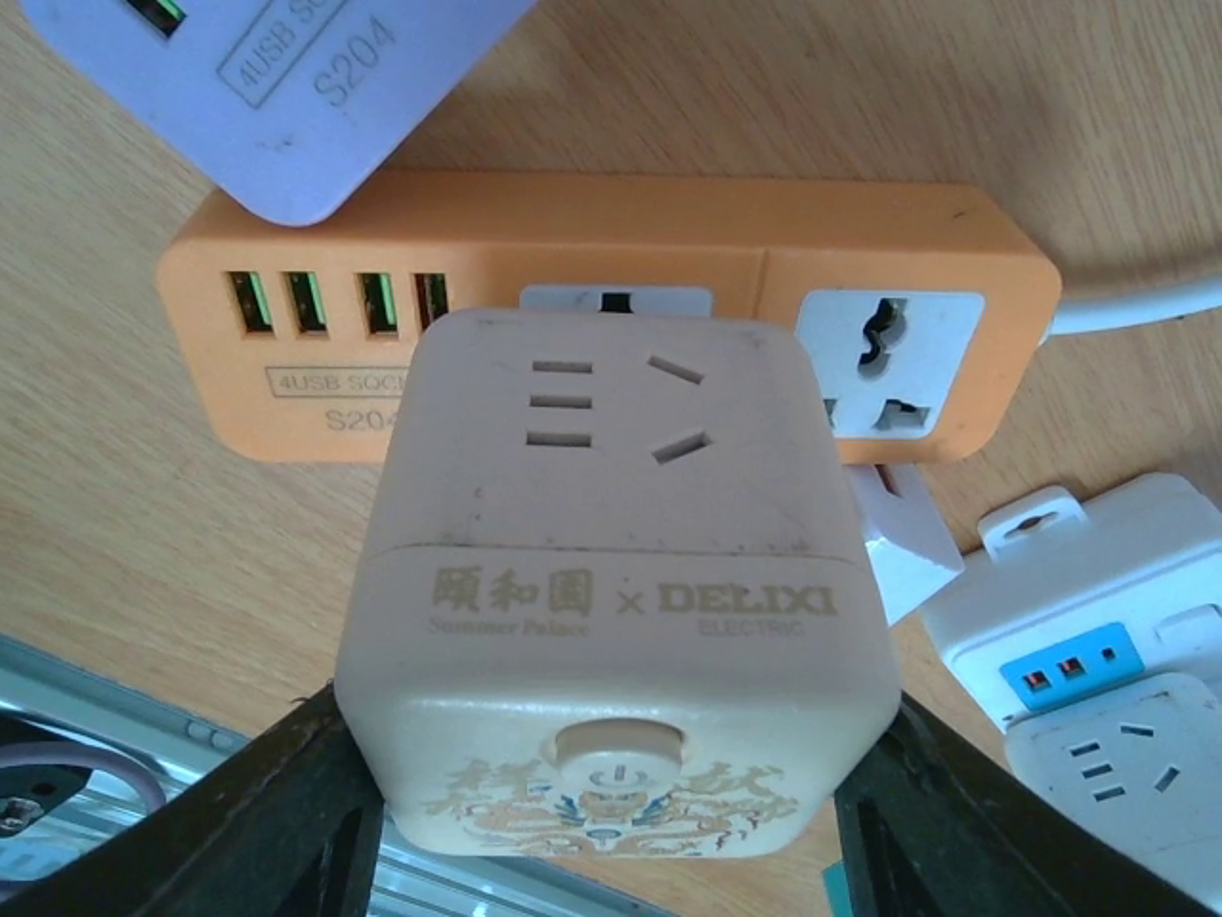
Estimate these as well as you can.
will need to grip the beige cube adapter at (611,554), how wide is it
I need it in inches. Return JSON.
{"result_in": 2.1}

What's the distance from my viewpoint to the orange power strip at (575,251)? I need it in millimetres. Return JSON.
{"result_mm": 124}

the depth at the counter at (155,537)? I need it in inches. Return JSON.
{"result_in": 8.1}

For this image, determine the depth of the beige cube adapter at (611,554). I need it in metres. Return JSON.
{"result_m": 0.079}

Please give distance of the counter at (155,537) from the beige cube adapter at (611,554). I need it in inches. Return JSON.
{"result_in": 7.0}

